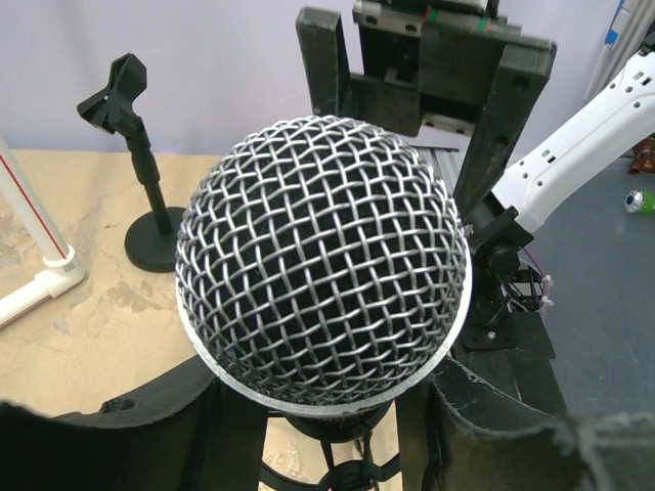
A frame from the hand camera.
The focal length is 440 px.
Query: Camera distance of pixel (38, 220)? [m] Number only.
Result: 0.474
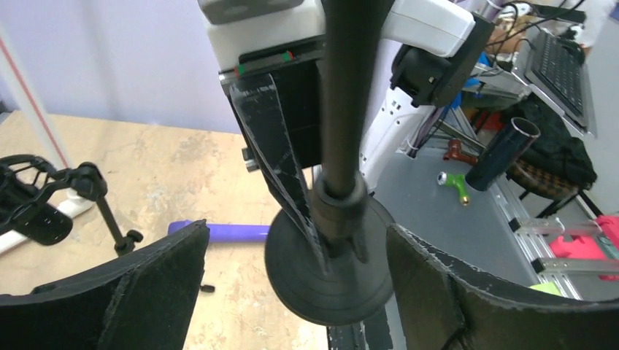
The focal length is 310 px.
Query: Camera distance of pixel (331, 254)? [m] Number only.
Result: 0.206
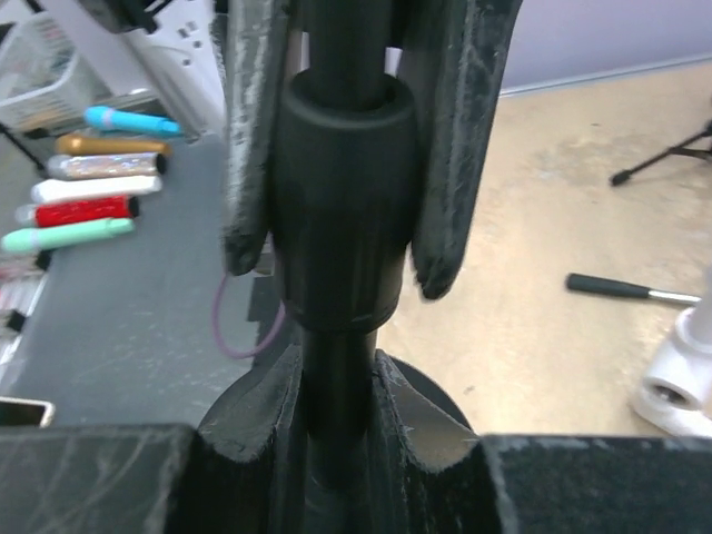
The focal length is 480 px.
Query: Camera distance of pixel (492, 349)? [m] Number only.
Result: 0.526
